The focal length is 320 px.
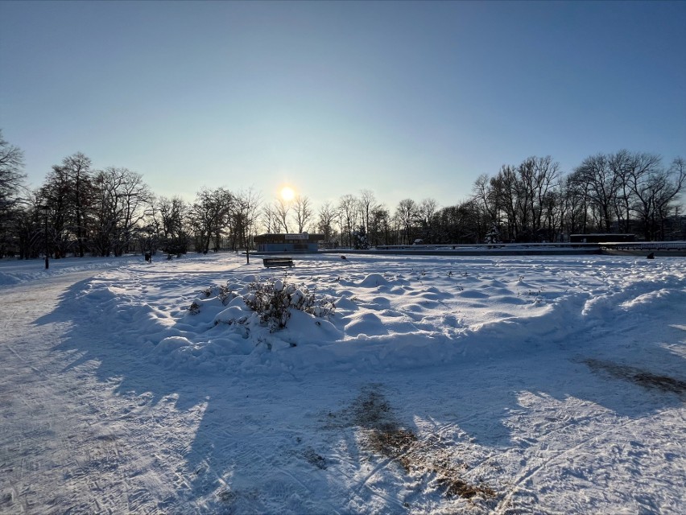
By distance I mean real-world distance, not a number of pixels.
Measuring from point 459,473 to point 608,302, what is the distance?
7.35 meters

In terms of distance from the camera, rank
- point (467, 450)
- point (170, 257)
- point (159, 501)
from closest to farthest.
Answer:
point (159, 501)
point (467, 450)
point (170, 257)

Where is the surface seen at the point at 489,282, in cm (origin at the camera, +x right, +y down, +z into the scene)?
(475, 82, 1025)

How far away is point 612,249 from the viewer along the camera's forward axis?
2350 centimetres

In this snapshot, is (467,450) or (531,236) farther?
(531,236)

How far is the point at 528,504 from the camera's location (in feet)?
6.89

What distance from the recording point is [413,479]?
236cm

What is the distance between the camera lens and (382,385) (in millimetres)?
4062

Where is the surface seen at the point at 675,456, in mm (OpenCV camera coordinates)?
(2662, 1597, 2541)

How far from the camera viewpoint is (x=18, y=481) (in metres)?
2.37

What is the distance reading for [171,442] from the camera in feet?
9.39

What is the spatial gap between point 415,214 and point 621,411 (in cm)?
6970

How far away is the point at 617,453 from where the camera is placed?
2590 mm

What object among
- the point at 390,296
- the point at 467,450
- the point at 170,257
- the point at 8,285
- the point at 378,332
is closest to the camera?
the point at 467,450

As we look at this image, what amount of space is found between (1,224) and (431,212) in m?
68.0

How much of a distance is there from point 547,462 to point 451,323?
12.1ft

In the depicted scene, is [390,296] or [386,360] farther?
[390,296]

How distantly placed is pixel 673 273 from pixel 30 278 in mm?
28289

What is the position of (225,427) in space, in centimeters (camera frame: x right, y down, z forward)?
(-115, 167, 311)

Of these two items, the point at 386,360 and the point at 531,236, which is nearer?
the point at 386,360

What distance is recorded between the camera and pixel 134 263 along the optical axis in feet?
90.6

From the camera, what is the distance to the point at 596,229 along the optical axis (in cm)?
5488

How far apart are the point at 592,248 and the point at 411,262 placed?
16064 mm
